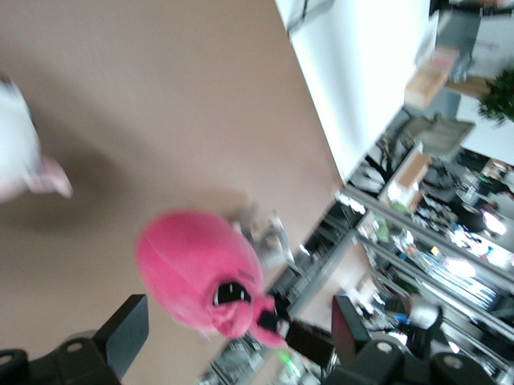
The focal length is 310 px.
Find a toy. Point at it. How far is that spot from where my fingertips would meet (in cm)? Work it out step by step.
Where the fingertips would meet: pixel (239, 313), depth ≈ 16.4 cm
Toy: pixel (193, 269), depth ≈ 35.6 cm
Forward = object depth − fingertip depth = 35.6 − 16.4 = 19.2 cm
Right of the fingertips ≈ -6.5 cm
Down from the fingertips ≈ 2.1 cm
Total distance = √(forward² + right² + down²) = √(19.2² + (-6.5)² + 2.1²) = 20.4 cm
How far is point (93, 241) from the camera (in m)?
0.551
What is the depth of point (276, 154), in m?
0.829
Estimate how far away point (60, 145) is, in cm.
43.4
